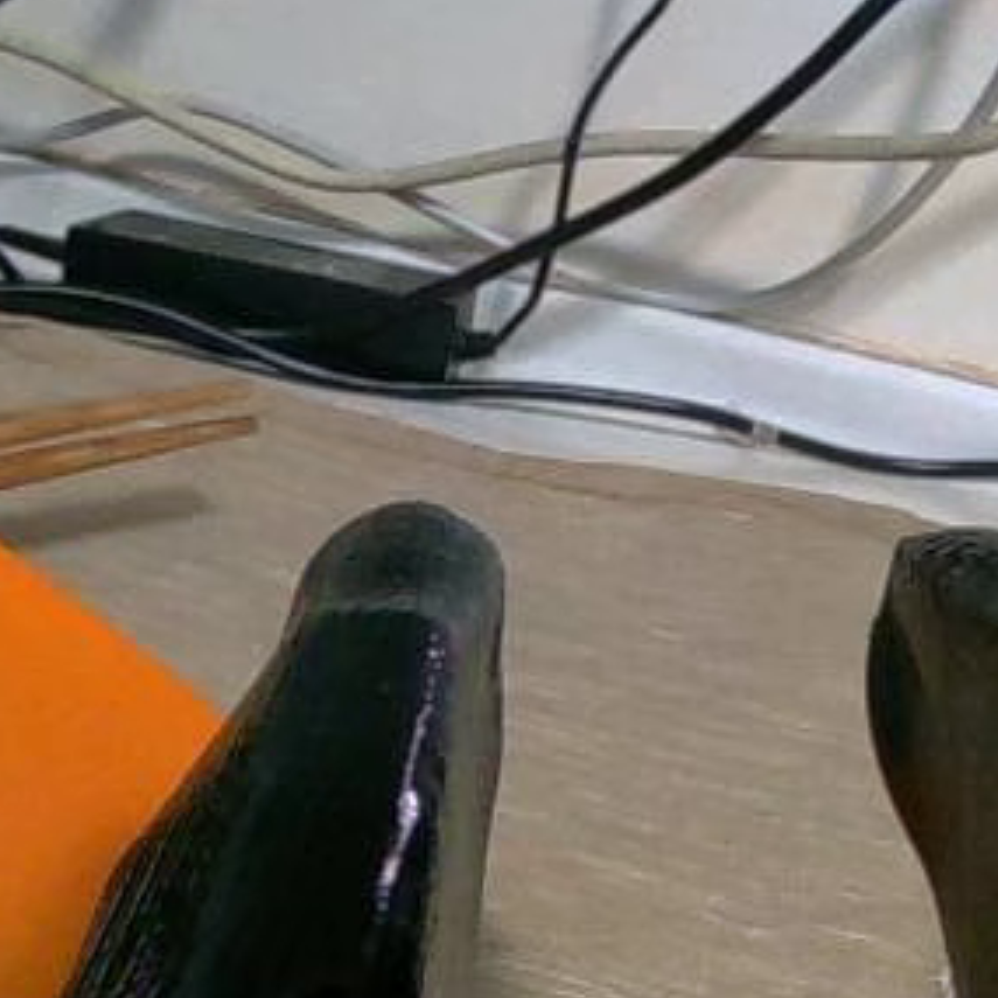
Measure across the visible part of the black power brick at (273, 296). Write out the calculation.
True span ≈ 14.2 cm
Edge pixels: (65, 253), (466, 337)
Span in pixels = √((466 - 65)² + (337 - 253)²) = 410 px
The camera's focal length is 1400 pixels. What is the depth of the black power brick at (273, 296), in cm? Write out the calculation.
Depth = focal length · true span / span in pixels = 1400 · 14.2 / 410 = 48.5 cm
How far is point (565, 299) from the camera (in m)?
0.513
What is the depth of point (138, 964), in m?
0.060
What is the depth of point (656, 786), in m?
0.250
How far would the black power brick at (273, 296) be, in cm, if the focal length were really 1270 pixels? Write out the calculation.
Depth = focal length · true span / span in pixels = 1270 · 14.2 / 410 = 44.0 cm
